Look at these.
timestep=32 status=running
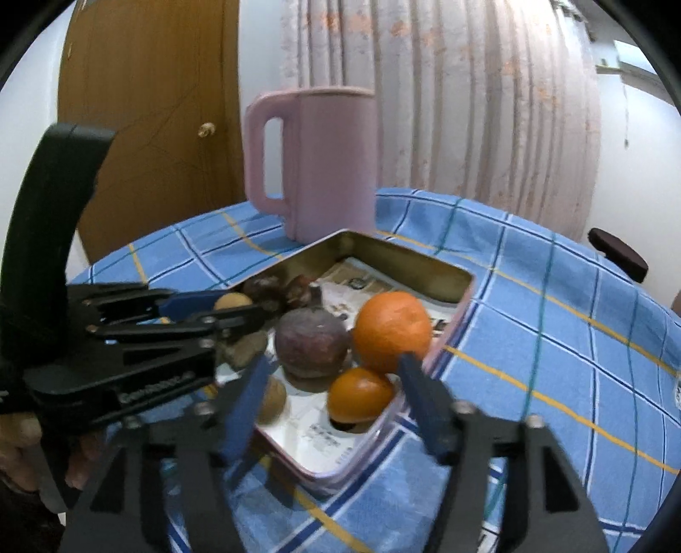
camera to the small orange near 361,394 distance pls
It's about 5.2 in away.
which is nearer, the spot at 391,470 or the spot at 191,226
The spot at 391,470 is closest.
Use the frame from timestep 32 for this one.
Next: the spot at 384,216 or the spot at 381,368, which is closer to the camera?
Closer: the spot at 381,368
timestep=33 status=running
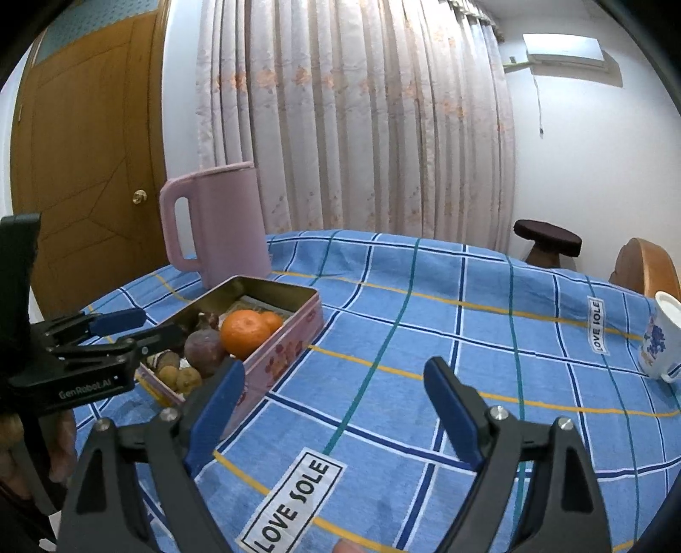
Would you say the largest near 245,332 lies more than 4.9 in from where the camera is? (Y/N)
Y.
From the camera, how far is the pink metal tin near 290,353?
Estimated at 10.2 in.
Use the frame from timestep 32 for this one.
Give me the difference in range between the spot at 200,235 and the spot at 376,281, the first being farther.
It's 2.9 in farther away.
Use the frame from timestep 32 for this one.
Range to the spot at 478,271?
That's 11.2 in.
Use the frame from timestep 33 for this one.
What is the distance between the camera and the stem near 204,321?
The depth is 11.6 in.
